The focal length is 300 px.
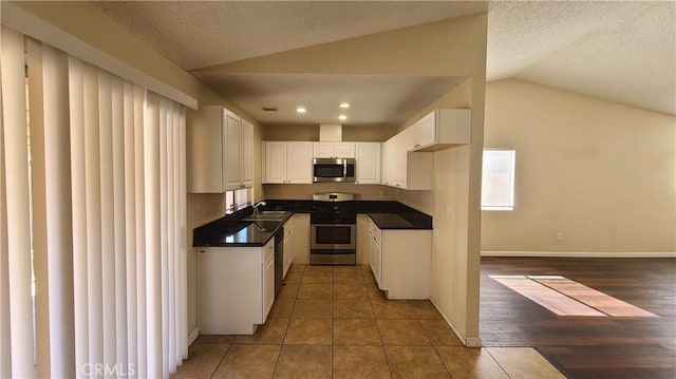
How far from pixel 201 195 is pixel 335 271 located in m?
2.51

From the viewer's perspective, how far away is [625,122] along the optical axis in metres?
5.43

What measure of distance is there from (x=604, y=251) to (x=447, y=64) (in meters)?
5.39

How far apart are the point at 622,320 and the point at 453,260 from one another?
6.45 ft

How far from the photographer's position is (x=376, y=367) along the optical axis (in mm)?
2342

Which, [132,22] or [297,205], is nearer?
[132,22]

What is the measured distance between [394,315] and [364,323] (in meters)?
0.39

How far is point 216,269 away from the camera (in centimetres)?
277

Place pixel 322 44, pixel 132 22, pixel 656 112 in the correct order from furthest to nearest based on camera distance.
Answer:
pixel 656 112, pixel 322 44, pixel 132 22

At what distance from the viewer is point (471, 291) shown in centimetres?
270

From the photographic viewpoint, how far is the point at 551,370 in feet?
7.70

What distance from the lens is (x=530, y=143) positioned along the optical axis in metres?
5.41

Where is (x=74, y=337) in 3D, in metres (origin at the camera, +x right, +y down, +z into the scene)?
(-1.31, 0.74, 1.49)

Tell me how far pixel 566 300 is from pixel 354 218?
299 cm

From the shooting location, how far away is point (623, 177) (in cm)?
548

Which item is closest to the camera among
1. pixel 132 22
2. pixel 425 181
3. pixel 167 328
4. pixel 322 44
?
pixel 132 22

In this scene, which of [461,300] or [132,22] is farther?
[461,300]

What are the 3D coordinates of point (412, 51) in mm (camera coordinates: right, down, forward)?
(667, -1239, 2678)

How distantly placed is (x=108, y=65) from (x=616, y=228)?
7.60m

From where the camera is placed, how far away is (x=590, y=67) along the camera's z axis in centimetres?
427

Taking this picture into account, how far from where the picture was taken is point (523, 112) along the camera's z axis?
5391mm

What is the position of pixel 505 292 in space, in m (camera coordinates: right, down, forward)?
(2.16, 1.33, 3.85)

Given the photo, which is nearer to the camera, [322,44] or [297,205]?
[322,44]
